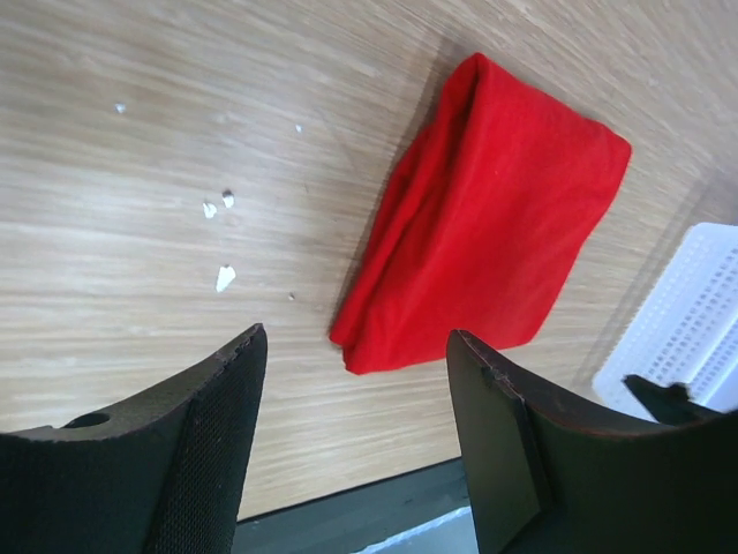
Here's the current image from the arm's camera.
Q1. Please tell me the depth of the red t-shirt @ (483,221) as seen from the camera.
a: 65.4 centimeters
b: 30.0 centimeters
c: 13.8 centimeters
d: 6.3 centimeters
A1. b

Q2. In three-dimensional space, how far apart are point (336,411) and the red t-shirt @ (483,221)?
a: 37.4 centimeters
b: 19.0 centimeters
c: 74.0 centimeters
d: 9.6 centimeters
A2. b

Q3. Report the depth difference of point (293,405) with respect to point (190,137).
a: 12.8 centimeters
b: 6.3 centimeters
c: 3.1 centimeters
A3. a

Q4. Checking: how far is point (336,411) from my camera right now?
a: 261.7 centimeters
b: 70.5 centimeters
c: 135.8 centimeters
d: 36.6 centimeters
A4. d

Q5. In this picture, how far from the camera is point (474,406)?
a: 6.7 centimeters
b: 2.3 centimeters
c: 3.9 centimeters
d: 11.4 centimeters
A5. d

Q6. Camera-to-point (177,268) range?
a: 15.9 centimeters
b: 10.9 centimeters
c: 33.8 centimeters
d: 23.2 centimeters
A6. d

